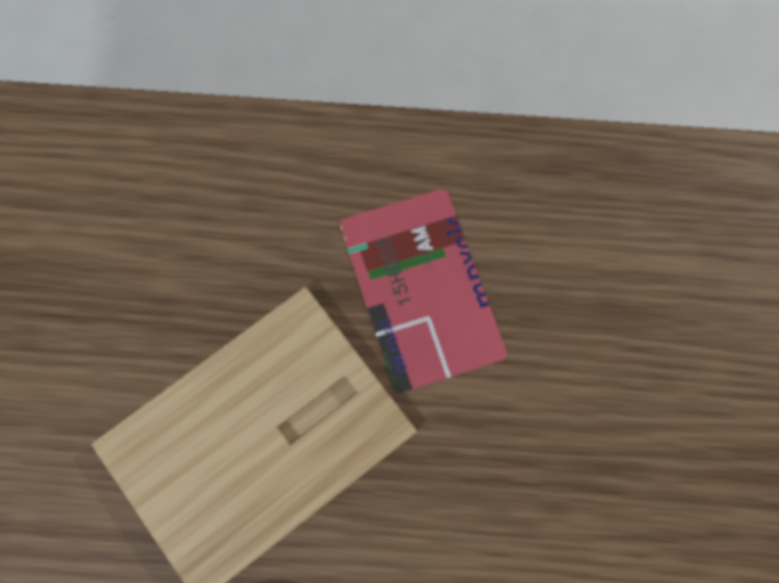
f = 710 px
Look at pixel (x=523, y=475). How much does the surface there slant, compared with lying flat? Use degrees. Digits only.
0
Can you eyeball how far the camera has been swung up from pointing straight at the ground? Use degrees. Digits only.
13
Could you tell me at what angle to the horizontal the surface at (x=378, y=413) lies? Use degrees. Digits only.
0
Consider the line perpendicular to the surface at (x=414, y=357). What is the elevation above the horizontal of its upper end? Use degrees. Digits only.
90
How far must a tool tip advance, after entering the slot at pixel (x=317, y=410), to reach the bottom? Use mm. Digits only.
6
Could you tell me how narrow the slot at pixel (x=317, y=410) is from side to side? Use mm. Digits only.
10
